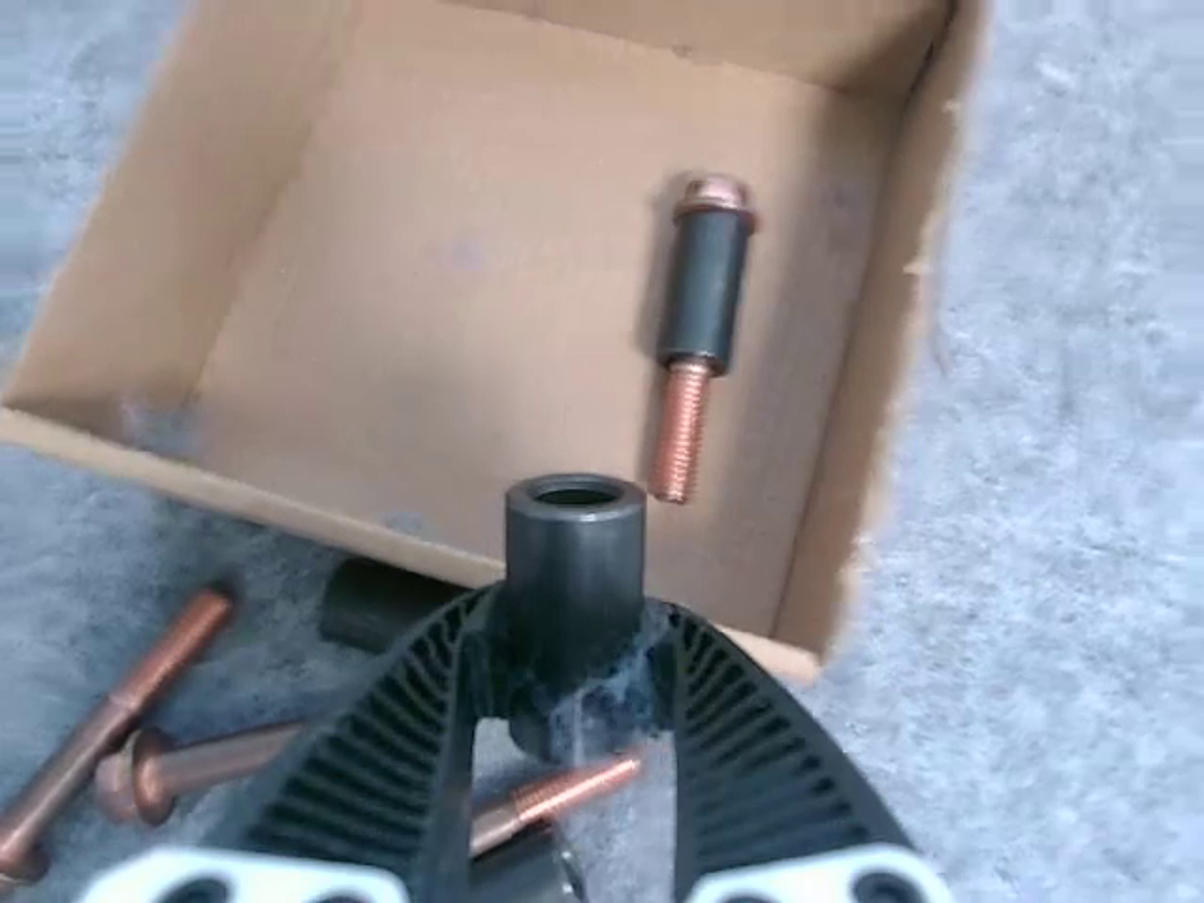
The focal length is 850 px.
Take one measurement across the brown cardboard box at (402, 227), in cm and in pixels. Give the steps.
Real size ≈ 15.7 cm
Edge pixels: (116, 168), (914, 333)
Apparent size = sqrt((914 - 116)^2 + (333 - 168)^2) = 815 px
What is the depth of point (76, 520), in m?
0.202
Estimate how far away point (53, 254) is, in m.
0.219
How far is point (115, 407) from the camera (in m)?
0.181
